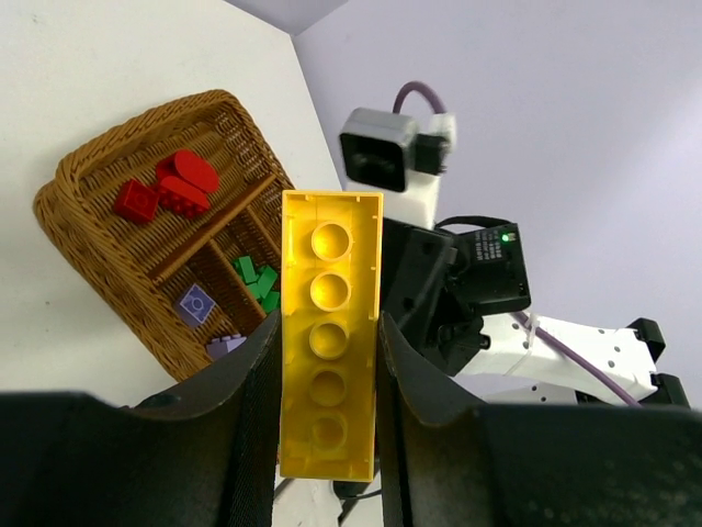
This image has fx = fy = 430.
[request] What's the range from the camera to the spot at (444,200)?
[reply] I'd say 33.1 in.
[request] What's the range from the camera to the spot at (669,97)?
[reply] I'd say 25.7 in.
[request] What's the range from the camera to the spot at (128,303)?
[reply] I'd say 15.3 in.
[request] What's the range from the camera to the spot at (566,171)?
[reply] I'd say 28.9 in.
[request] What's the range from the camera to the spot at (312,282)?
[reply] I'd say 5.5 in.
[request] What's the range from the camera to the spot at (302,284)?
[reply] I'd say 5.5 in.
